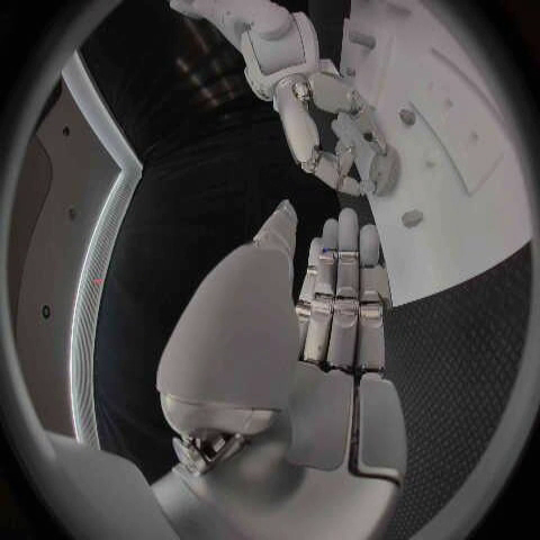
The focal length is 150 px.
1. From where this photo was taken, how far away is the surface at (183, 224) in centimeters? Digits only.
87.6
2. What's the extra depth of the surface at (154, 195) beyond the surface at (318, 122) in centimeters? Digits only.
60.7
3. What's the range from the camera to the surface at (155, 138) in centimeters? Digits only.
108.7
4. Could you estimate how far the surface at (216, 218) is from the camera in centimeters? Digits only.
84.9
5. What's the depth of the surface at (396, 171) in this frame in centimeters? Digits only.
15.5
6. Find the depth of the surface at (385, 197). In centimeters, please. Digits only.
19.8
